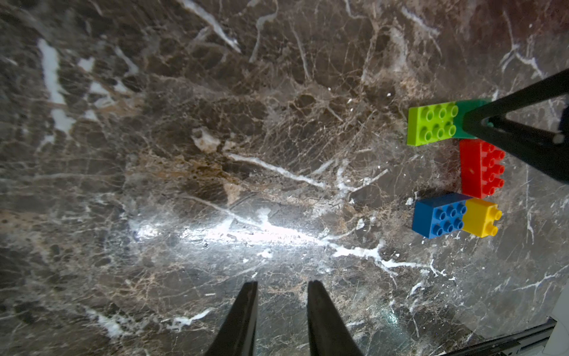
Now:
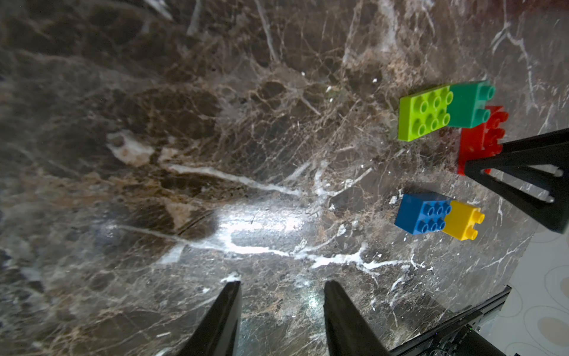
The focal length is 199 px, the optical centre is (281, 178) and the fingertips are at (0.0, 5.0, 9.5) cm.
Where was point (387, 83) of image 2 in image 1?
[400, 97]
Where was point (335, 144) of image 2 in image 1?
[354, 146]
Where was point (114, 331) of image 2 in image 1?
[177, 283]
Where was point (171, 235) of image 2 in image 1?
[225, 209]
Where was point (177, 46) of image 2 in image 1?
[242, 70]
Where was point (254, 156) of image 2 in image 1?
[289, 152]
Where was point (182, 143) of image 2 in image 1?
[239, 138]
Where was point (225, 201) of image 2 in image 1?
[266, 186]
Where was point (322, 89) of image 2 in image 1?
[344, 101]
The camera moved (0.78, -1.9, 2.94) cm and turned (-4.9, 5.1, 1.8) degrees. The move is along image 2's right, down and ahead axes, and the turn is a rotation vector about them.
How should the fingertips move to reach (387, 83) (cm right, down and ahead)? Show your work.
Same point in image 1: (400, 97)
Lens distortion: small
With the camera's turn undone = (400, 97) rotated by (4.9, -5.1, -1.8) degrees = (378, 77)
Parallax in x = 378 - 387 = -9 px, too small to triangulate
Estimated depth ≈ 14.6 cm
Right of the camera ≈ 7.8 cm
Down from the camera ≈ -6.5 cm
Offset = (right, down, depth) - fingertips = (7.8, -6.5, 14.6) - (0.0, 5.0, 9.5) = (7.8, -11.5, 5.1) cm
Between the fingers? no
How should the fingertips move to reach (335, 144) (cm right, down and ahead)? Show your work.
Same point in image 1: (354, 146)
Lens distortion: small
With the camera's turn undone = (354, 146) rotated by (4.9, -5.1, -1.8) degrees = (334, 127)
Parallax in y = 127 - 144 = -17 px
Pixels from centre = 127 - 178 = -51 px
Depth = (focal length * move down - pixels from centre * move ahead) / parallax = (199 * (-1.9) - (-51) * 2.94) / (-17) = (-378.1 - (-149.94)) / (-17) = -228.16 / (-17) = 13.4 cm
Right of the camera ≈ 3.6 cm
Down from the camera ≈ -2.1 cm
Offset = (right, down, depth) - fingertips = (3.6, -2.1, 13.4) - (0.0, 5.0, 9.5) = (3.6, -7.1, 3.9) cm
Between the fingers? no
